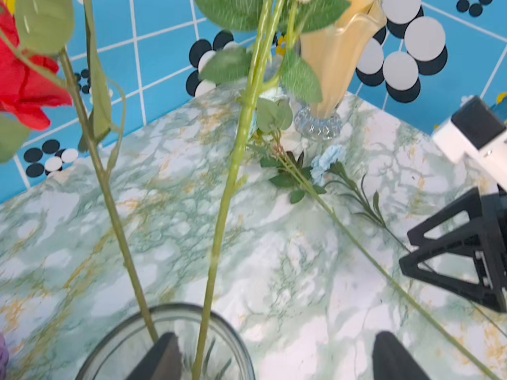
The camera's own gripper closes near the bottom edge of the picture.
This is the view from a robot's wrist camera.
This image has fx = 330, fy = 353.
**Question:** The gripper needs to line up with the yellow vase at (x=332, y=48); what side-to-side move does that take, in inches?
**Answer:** 3.5 to the right

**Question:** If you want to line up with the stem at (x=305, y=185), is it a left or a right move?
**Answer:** right

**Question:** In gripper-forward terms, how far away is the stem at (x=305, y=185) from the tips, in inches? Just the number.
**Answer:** 15.4

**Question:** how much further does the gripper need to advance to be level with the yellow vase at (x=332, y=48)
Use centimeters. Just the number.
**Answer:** 43.1

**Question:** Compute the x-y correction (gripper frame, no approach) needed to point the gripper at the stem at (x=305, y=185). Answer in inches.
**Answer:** 2.2 to the right and 7.2 down

